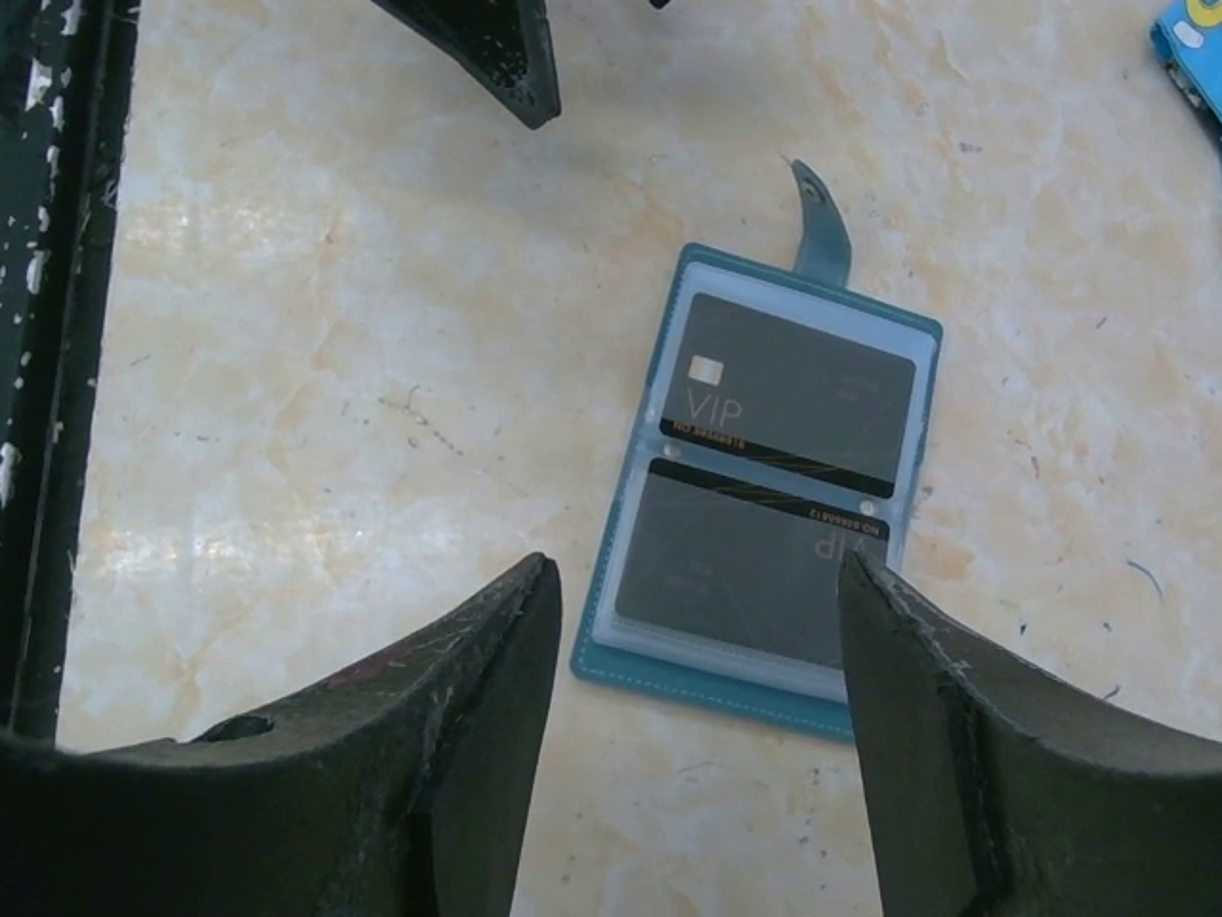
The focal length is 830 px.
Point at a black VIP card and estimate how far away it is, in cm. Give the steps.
Position in the image: (789, 396)
Endpoints: (676, 361), (905, 429)
Apparent size = sqrt((905 - 676)^2 + (429 - 361)^2) = 239 px
Real size ≈ 8.5 cm
Distance = focal length * real size / apparent size = 830 * 8.5 / 239 = 29.5 cm
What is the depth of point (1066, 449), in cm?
32.2
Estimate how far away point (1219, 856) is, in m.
0.04
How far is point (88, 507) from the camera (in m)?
0.24
